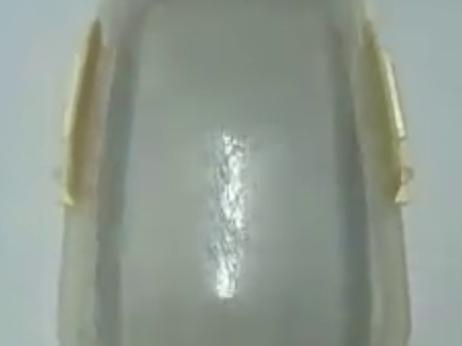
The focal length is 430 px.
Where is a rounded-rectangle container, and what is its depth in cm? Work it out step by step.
Location: (236, 177)
Edge pixels: (63, 178), (406, 178)
Apparent size = 406 - 63 = 343 px
Actual size ~ 14.3 cm
Depth = focal length * actual size / apparent size = 430 * 14.3 / 343 = 17.9 cm
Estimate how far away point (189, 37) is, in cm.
18.4
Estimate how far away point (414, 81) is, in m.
0.196
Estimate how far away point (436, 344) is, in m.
0.162
